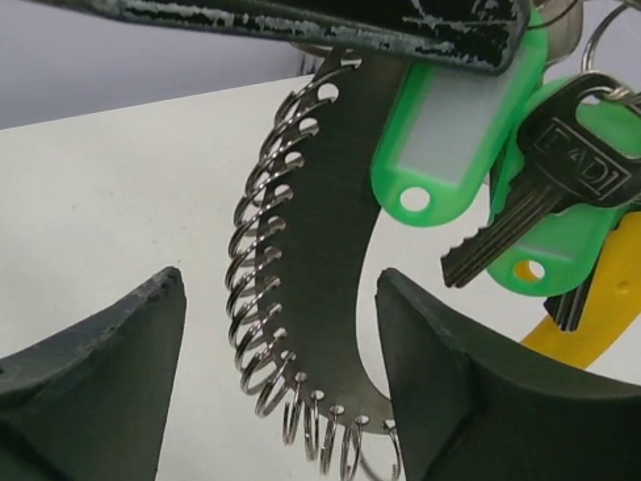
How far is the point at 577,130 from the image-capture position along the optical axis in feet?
0.317

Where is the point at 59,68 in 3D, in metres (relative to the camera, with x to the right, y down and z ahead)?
(-0.339, -0.222, 0.630)

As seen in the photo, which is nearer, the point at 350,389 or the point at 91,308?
the point at 350,389

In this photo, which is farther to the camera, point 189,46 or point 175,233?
point 189,46

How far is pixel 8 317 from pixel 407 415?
14.89 inches

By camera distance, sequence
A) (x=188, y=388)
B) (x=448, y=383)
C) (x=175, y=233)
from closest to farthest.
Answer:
1. (x=448, y=383)
2. (x=188, y=388)
3. (x=175, y=233)

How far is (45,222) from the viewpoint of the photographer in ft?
1.550

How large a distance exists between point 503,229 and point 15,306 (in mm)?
408

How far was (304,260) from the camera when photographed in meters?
0.119

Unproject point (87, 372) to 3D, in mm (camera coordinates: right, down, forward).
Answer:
(-36, 20, 77)

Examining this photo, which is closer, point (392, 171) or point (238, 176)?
point (392, 171)

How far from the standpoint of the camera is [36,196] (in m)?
0.496

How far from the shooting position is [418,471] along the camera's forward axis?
0.113 metres

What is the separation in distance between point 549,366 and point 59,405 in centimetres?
7.3

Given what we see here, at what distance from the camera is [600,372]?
19.09 inches

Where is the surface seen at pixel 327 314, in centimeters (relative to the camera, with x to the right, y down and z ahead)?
(0.2, 1.8, 12.7)

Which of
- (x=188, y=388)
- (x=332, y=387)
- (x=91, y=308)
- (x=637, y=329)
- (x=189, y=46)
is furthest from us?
(x=189, y=46)

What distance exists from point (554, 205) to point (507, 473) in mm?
56

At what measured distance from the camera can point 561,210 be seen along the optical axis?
0.104m

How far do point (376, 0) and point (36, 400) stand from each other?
7.7 cm

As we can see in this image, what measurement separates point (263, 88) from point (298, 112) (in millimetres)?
723

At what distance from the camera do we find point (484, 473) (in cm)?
7.7

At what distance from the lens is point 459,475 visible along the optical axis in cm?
8.8
